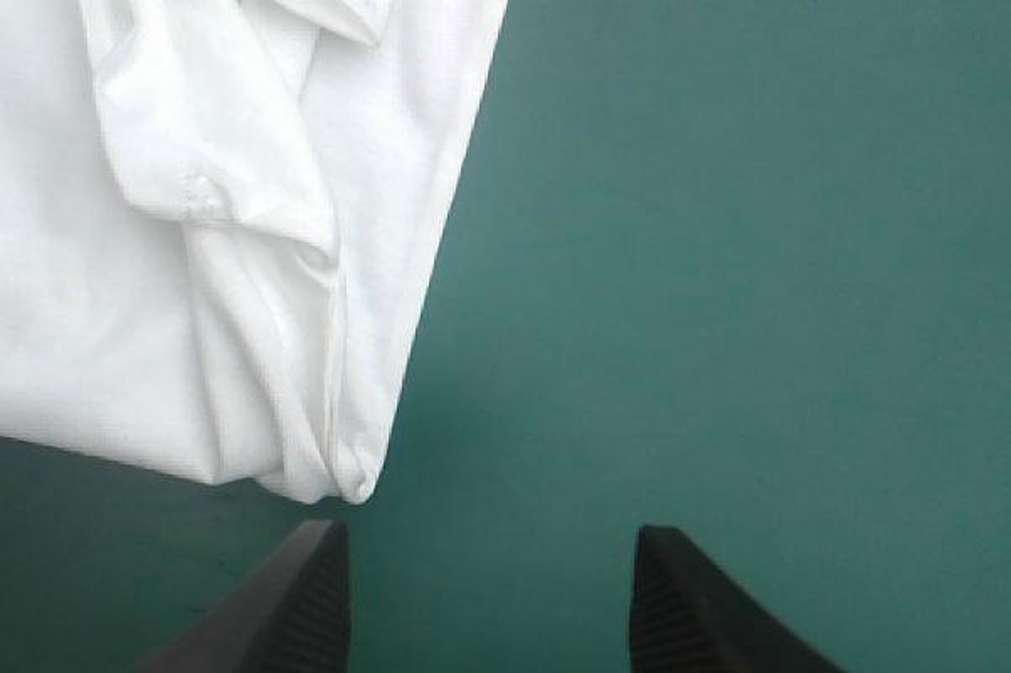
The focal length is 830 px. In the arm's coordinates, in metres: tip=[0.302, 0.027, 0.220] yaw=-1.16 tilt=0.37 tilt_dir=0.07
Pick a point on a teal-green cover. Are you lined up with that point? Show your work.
Teal-green cover: pixel (754, 254)
Going straight down, the gripper lands at: (426, 461)
Error right in the picture ≈ 0.107 m
Error up in the picture ≈ 0.069 m
Picture right, in the arm's axes = (cos(yaw), sin(yaw)) = (cos(-1.16), sin(-1.16)) = (0.399, -0.917)
Picture up, in the arm's axes = (-sin(yaw), cos(yaw)) = (0.917, 0.399)
Move = error right × picture right + error up × picture up = 0.107 × (0.399, -0.917) + 0.069 × (0.917, 0.399) = (0.106, -0.071) m
Goal = tip + move = (0.302, 0.027) + (0.106, -0.071) = (0.408, -0.044) m
Length of the move = √(0.106² + (-0.071)²) = 0.128 m
Lined up (within 0.02 m)? 0.128 ≥ 0.02, so no
